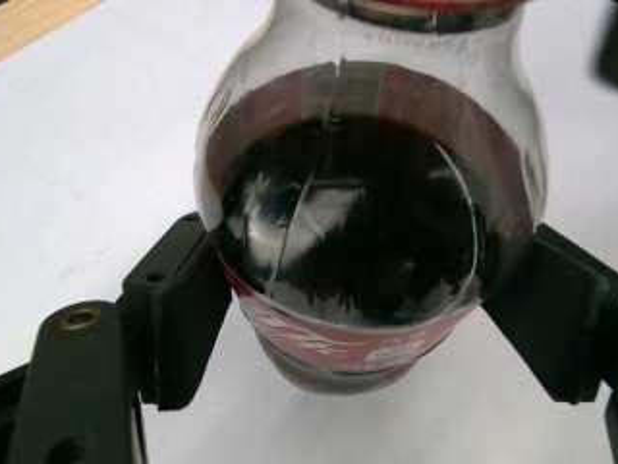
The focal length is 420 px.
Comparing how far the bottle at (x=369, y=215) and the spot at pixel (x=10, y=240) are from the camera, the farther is the spot at pixel (x=10, y=240).
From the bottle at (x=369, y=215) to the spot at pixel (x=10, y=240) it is 24.4 centimeters.
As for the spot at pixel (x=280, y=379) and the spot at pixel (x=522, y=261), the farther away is the spot at pixel (x=280, y=379).
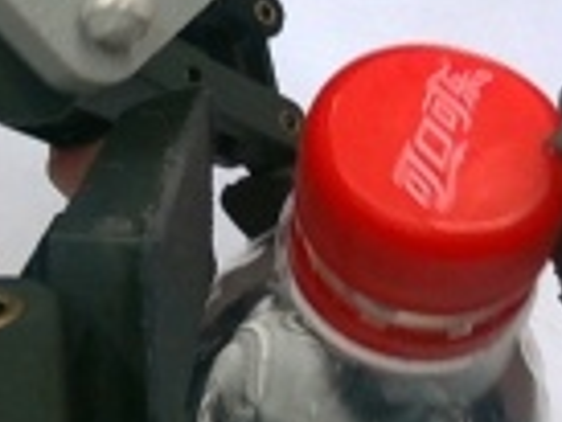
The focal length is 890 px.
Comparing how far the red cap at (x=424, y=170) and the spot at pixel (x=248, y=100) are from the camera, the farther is the spot at pixel (x=248, y=100).
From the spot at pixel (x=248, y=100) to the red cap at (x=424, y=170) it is 6.5 centimeters.
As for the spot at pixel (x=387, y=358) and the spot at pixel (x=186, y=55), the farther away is the spot at pixel (x=186, y=55).
